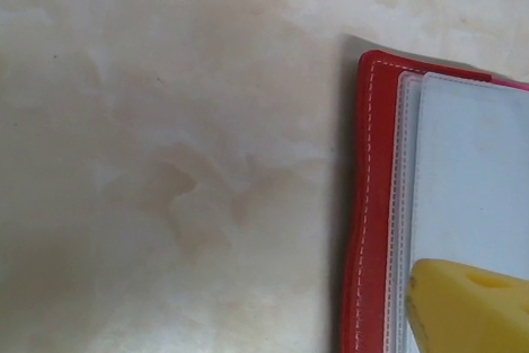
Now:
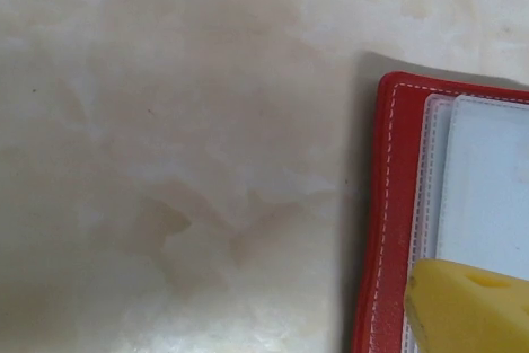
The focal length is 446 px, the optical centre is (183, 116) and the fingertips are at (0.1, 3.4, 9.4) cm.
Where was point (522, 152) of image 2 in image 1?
[482, 125]
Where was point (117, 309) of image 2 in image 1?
[129, 266]
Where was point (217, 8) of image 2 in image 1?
out of view
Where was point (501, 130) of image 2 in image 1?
[463, 105]
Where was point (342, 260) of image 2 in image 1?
[330, 222]
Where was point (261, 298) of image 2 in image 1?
[260, 258]
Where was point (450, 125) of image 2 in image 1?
[420, 99]
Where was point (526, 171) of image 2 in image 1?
[485, 142]
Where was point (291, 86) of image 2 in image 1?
[283, 62]
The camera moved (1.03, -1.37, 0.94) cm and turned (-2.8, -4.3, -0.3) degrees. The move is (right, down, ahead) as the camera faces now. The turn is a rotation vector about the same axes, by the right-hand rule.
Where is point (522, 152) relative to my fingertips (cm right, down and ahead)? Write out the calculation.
Match in image 1: (482, 125)
Lens distortion: small
Corrected for the turn = (482, 125) rotated by (2.8, 4.3, 0.3) degrees = (533, 105)
Shift in y = 105 - 152 = -47 px
Pixels from centre = 105 - 116 = -11 px
Depth = (focal length × move down - pixels from centre × move ahead) / shift = (446 × (-1.37) - (-11) × 0.94) / (-47) = (-611.02 - (-10.34)) / (-47) = -600.68 / (-47) = 12.8 cm
Right of the camera ≈ 9.9 cm
Down from the camera ≈ 1.1 cm
Offset = (right, down, depth) - fingertips = (9.9, 1.1, 12.8) - (0.1, 3.4, 9.4) = (9.8, -2.3, 3.4) cm
Between the fingers? no
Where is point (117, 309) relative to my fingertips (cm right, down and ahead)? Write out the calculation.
Match in image 1: (129, 266)
Lens distortion: small
Corrected for the turn = (129, 266) rotated by (2.8, 4.3, 0.3) degrees = (163, 241)
Shift in y = 241 - 309 = -68 px
Pixels from centre = 241 - 116 = 125 px
Depth = (focal length × move down - pixels from centre × move ahead) / shift = (446 × (-1.37) - 125 × 0.94) / (-68) = (-611.02 - 117.5) / (-68) = -728.52 / (-68) = 10.7 cm
Right of the camera = (x - centre x) × depth / focal length = (117 - 183) × 10.7 / 446 = -1.6 cm
Down from the camera = (y - centre y) × depth / focal length = (309 - 116) × 10.7 / 446 = 4.6 cm
Offset = (right, down, depth) - fingertips = (-1.6, 4.6, 10.7) - (0.1, 3.4, 9.4) = (-1.7, 1.2, 1.3) cm
Between the fingers? maybe
